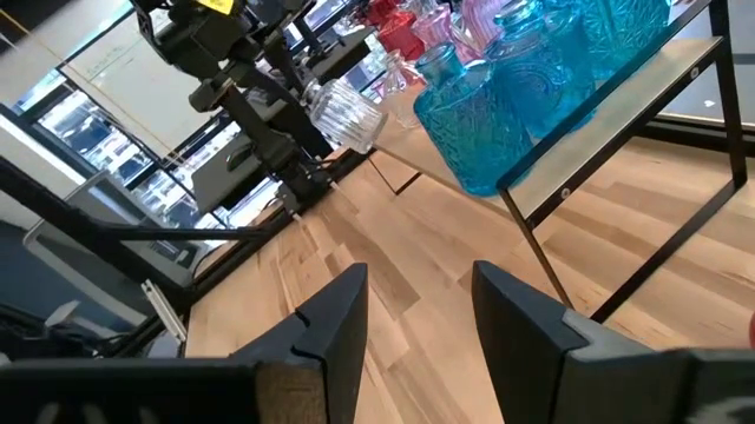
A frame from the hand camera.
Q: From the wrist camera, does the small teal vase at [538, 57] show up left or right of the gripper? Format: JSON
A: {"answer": "right"}
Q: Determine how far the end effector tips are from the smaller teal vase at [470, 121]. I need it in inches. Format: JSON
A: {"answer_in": 6.8}
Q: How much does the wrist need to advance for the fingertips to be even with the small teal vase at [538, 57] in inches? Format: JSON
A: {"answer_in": 6.8}
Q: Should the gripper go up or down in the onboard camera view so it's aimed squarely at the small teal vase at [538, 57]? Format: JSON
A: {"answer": "up"}
